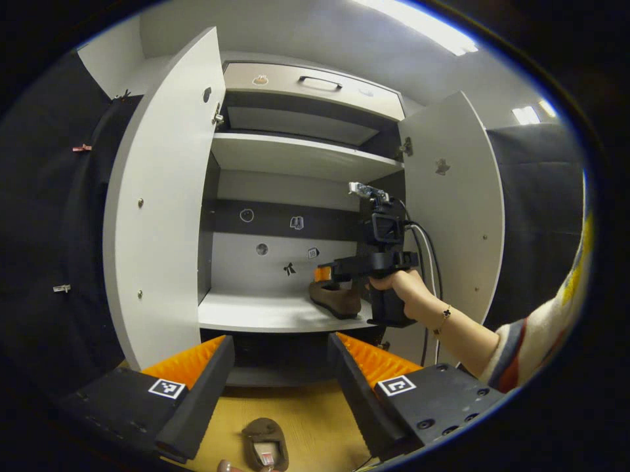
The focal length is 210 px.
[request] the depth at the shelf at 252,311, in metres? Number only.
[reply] 0.475
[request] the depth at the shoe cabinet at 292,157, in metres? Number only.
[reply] 0.520
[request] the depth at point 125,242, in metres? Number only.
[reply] 0.124
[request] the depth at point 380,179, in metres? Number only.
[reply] 0.632
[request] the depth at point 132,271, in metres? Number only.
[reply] 0.137
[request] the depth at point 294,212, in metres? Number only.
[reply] 0.684
